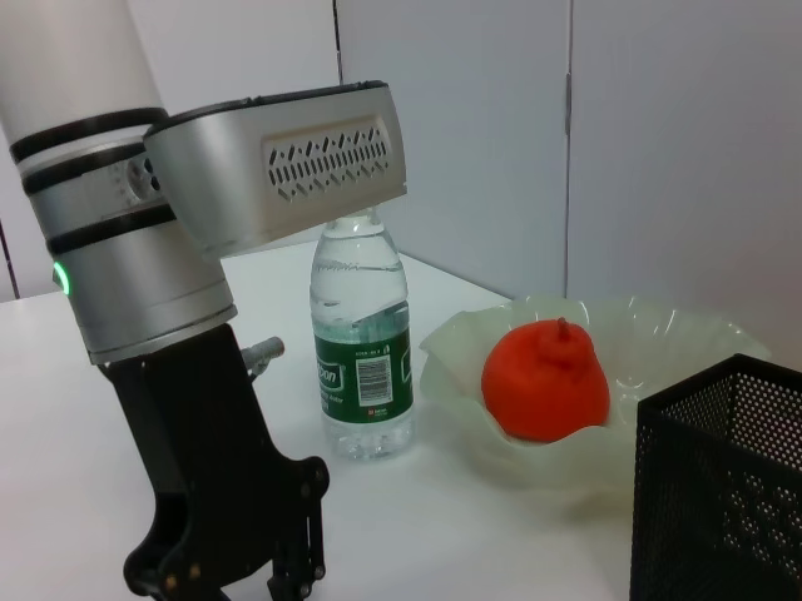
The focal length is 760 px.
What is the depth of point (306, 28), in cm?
90.5
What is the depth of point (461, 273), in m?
0.807
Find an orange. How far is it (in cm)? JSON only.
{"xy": [545, 382], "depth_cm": 47.0}
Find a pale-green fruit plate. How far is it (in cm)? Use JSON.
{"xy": [664, 331], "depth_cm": 54.4}
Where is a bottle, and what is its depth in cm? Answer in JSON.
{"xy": [361, 339], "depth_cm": 44.8}
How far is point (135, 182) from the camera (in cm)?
26.7
